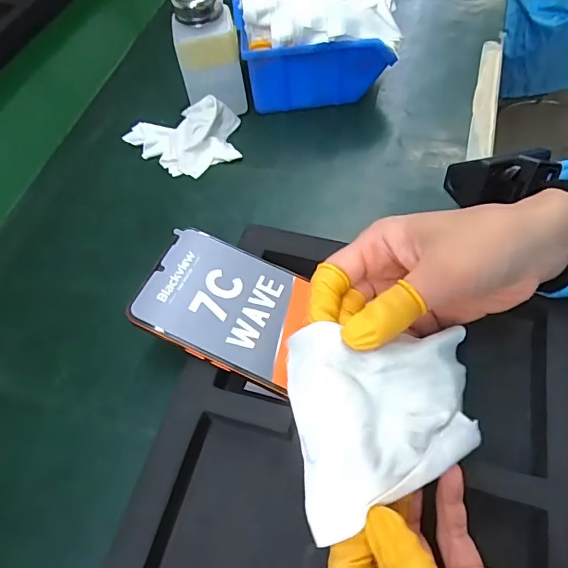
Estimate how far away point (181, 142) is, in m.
0.394
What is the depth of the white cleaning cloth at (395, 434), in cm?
21.8
